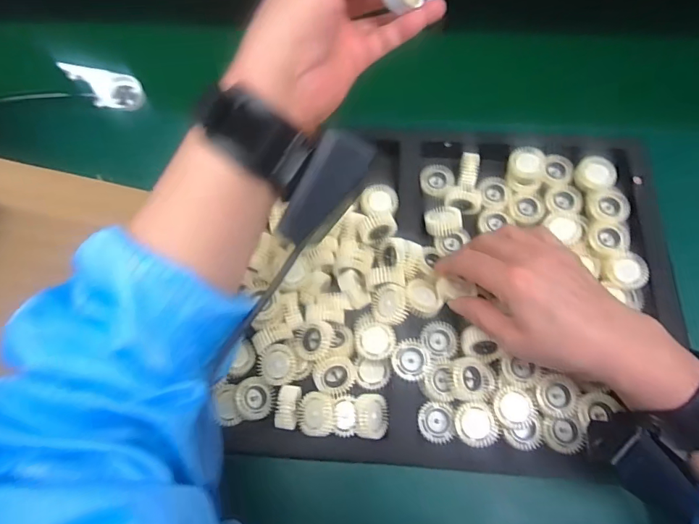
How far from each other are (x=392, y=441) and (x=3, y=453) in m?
0.236

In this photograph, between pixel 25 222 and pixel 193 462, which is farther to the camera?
pixel 25 222

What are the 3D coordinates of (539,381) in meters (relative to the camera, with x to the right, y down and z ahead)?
(0.146, 0.092, 0.333)

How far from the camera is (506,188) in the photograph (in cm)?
40.7

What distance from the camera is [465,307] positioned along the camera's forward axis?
33.3 centimetres

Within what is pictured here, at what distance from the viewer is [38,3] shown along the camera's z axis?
2.043m

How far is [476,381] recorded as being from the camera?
33.5 centimetres

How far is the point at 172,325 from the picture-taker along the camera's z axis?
0.714 feet

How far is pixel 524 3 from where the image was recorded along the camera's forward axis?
1.151 meters

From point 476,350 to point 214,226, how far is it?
218mm

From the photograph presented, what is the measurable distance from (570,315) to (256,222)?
20.2cm

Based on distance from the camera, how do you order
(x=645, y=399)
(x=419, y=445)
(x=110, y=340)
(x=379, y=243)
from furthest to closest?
(x=379, y=243) > (x=419, y=445) > (x=645, y=399) > (x=110, y=340)

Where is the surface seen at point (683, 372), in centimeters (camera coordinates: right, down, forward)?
(20.0, 6.6, 25.9)

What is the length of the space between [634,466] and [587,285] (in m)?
0.111

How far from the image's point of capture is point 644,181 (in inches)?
15.22

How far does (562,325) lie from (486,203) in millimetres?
166

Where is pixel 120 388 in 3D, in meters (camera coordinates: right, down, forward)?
(-0.108, 0.060, 0.205)

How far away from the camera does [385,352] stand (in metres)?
0.330

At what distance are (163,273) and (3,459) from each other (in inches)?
3.86

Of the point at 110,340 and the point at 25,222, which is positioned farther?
the point at 25,222

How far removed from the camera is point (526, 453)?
0.320 m

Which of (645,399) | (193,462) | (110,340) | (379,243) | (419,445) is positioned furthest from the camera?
(379,243)

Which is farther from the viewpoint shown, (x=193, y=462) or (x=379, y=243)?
(x=379, y=243)
